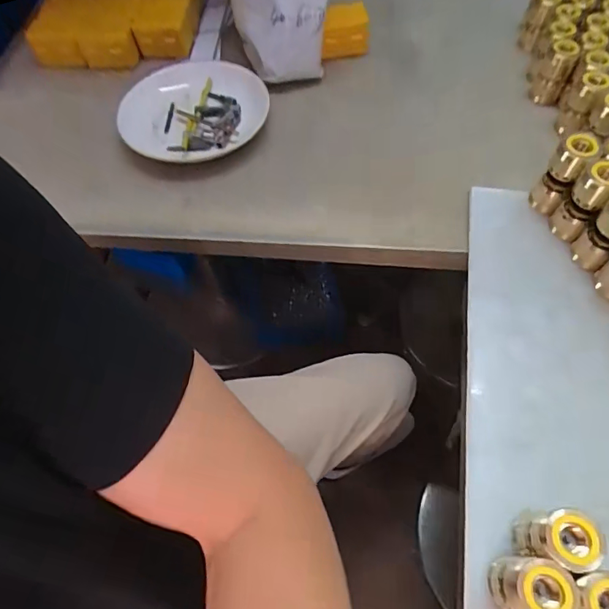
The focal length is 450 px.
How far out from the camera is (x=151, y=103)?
61.7cm

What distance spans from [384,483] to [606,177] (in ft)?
2.983

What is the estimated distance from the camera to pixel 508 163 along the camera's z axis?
0.763 meters

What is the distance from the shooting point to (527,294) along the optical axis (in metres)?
0.470

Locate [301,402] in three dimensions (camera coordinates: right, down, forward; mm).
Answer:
(-5, 138, 631)

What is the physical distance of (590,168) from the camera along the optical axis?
1.509ft

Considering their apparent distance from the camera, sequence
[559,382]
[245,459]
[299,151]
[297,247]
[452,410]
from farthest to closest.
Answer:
[452,410] → [299,151] → [297,247] → [559,382] → [245,459]

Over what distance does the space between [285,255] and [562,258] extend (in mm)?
321

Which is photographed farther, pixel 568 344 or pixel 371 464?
pixel 371 464

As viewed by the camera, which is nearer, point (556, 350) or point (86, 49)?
point (556, 350)

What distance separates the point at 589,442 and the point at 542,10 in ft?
2.010

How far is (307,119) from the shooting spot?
69.5 cm

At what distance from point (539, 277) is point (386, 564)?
90.6 cm

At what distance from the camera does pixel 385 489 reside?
1.139m

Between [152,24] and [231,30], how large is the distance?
0.378 feet

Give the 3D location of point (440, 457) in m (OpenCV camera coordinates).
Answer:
(0.336, 0.376, 1.110)

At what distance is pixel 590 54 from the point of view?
0.580 metres

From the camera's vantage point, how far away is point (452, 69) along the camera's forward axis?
0.745 m

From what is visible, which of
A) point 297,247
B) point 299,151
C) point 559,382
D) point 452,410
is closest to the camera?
point 559,382

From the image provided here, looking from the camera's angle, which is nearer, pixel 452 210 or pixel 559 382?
pixel 559 382

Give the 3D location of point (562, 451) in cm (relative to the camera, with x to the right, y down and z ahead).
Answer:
(23.2, 13.2, 40.5)

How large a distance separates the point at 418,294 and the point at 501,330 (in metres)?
0.733

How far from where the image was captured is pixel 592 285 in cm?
49.8
